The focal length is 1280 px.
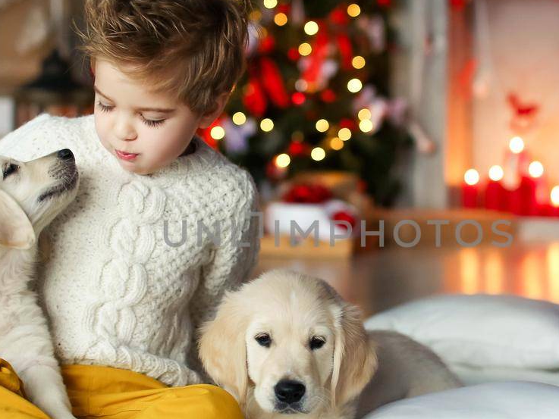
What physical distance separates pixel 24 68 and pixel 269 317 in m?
4.53

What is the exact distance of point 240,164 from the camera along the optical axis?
19.3 feet

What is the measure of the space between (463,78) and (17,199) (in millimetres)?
4823

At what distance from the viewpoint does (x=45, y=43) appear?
624 cm

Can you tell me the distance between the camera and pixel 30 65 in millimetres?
6218

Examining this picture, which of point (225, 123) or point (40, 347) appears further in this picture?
point (225, 123)

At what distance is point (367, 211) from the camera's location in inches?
226

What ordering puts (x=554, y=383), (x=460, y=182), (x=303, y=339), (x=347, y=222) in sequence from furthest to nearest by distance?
(x=460, y=182)
(x=347, y=222)
(x=554, y=383)
(x=303, y=339)

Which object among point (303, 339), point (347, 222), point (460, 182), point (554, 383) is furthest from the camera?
point (460, 182)

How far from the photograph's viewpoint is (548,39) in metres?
6.51

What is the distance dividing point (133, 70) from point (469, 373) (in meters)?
1.22

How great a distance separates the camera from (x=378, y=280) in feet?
14.6

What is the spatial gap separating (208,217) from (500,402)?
0.56 metres

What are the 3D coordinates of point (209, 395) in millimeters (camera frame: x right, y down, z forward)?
(-102, 272, 1881)

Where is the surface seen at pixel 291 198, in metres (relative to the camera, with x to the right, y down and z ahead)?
(0.05, -0.05, 5.41)

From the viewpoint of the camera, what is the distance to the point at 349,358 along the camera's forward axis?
1919 millimetres

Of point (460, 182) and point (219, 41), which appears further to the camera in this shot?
point (460, 182)

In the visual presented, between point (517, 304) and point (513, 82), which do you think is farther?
point (513, 82)

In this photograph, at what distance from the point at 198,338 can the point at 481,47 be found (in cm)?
468

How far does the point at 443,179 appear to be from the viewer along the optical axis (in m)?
6.35

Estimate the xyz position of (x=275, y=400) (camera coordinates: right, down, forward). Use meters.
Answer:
(-0.01, 0.28, 1.85)

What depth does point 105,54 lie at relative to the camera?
6.41 ft

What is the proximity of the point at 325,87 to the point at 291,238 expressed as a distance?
3.10 ft
